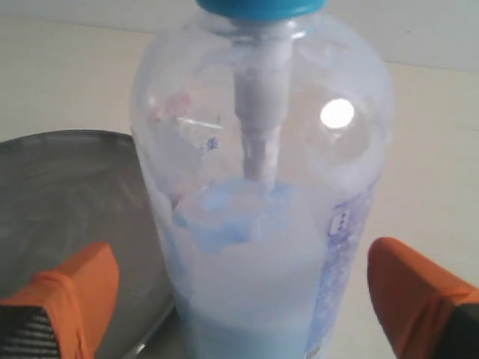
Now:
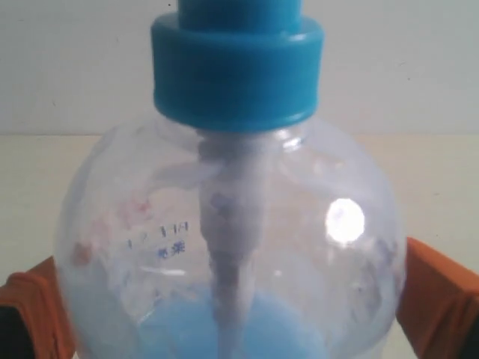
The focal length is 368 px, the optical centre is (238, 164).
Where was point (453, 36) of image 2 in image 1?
out of view
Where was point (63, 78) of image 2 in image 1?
out of view
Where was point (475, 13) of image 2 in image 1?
out of view
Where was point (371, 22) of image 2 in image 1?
out of view
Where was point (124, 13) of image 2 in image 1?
out of view
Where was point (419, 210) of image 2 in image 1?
out of view
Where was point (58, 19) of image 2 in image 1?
out of view
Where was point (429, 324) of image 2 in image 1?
on the gripper
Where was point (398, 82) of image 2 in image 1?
out of view
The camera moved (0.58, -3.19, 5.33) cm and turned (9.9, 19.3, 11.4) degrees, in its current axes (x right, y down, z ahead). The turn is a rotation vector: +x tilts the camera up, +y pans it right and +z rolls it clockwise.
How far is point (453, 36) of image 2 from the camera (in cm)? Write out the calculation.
In image 1: out of view, so can't triangulate
Depth ~ 44.6 cm
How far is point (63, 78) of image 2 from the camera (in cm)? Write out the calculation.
In image 1: out of view, so can't triangulate
Depth ~ 44.5 cm
